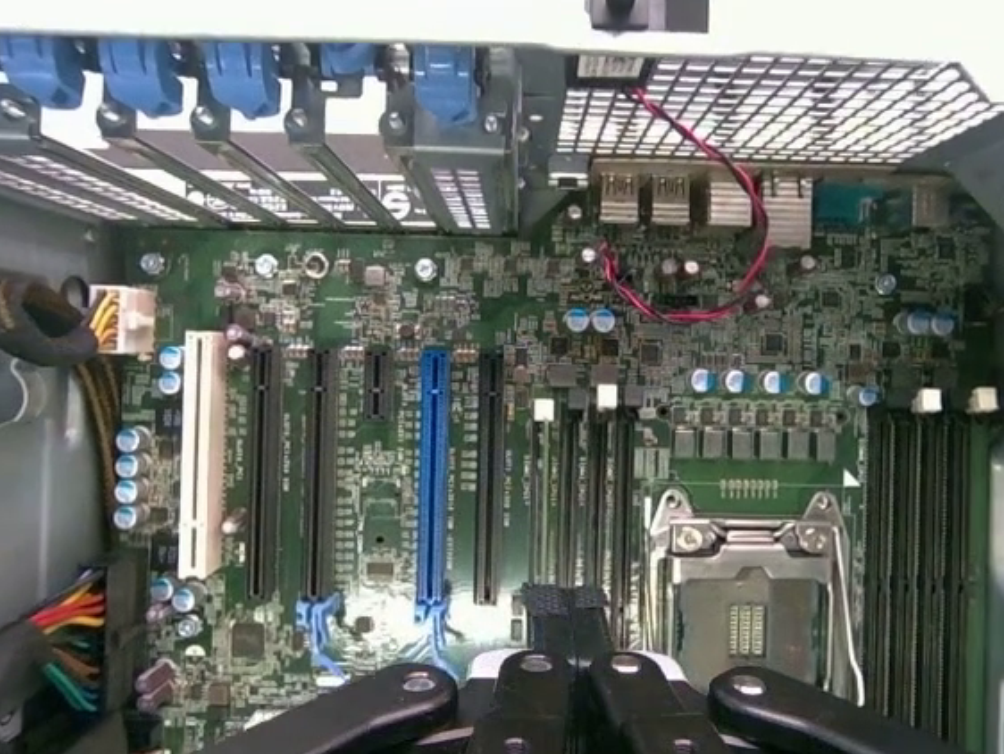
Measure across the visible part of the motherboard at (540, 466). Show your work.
Actual size: about 31.6 cm
Opposite edges: (128, 476), (977, 457)
Size in the image = sqrt((977 - 128)^2 + (476 - 457)^2) = 849 px
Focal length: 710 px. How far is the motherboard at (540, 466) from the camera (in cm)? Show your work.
Depth = focal length * actual size / size in the image = 710 * 31.6 / 849 = 26.4 cm
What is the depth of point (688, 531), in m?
0.259
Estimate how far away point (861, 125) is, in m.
0.192
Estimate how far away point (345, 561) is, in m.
0.261
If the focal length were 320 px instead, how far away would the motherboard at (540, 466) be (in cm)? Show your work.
Depth = focal length * actual size / size in the image = 320 * 31.6 / 849 = 11.9 cm
